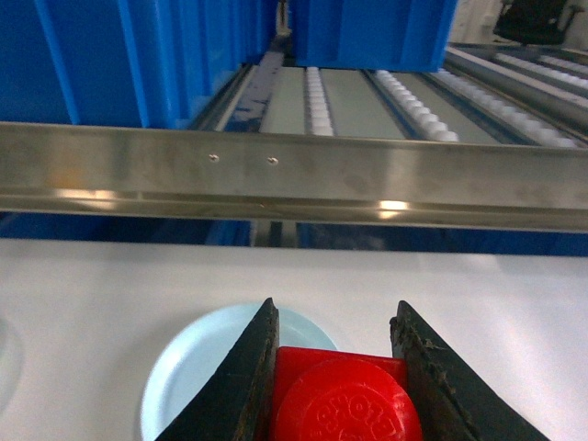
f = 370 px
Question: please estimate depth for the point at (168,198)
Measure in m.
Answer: 0.378 meters

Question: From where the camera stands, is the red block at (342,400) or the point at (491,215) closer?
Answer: the red block at (342,400)

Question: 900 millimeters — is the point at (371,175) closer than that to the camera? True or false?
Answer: true

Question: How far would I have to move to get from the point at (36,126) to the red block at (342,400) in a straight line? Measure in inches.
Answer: 14.8 inches

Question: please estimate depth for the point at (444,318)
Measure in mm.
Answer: 417 millimeters

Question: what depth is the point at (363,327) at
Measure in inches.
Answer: 15.7 inches

